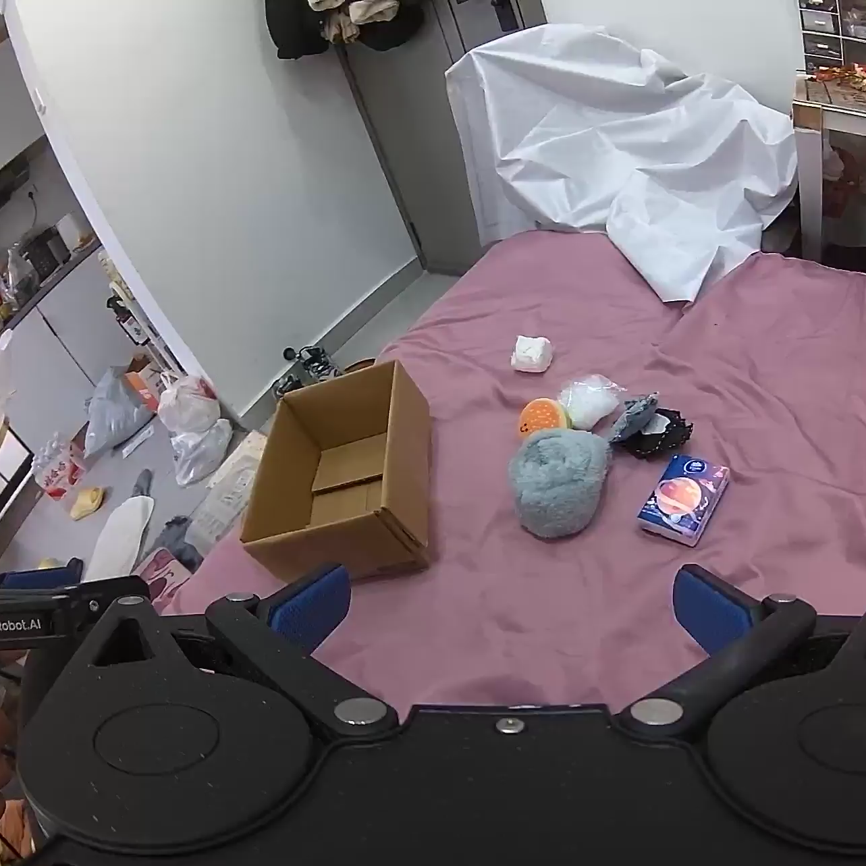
the fluffy grey towel at [557, 470] breadth ... 0.076 metres
the fluffy grey towel at [557, 470] / the blue tissue pack at [685, 498] distance ... 0.104 metres
camera depth of the blue tissue pack at [685, 498] ... 0.382 metres
the fluffy grey towel at [557, 470] distance from viewpoint ... 0.389 metres
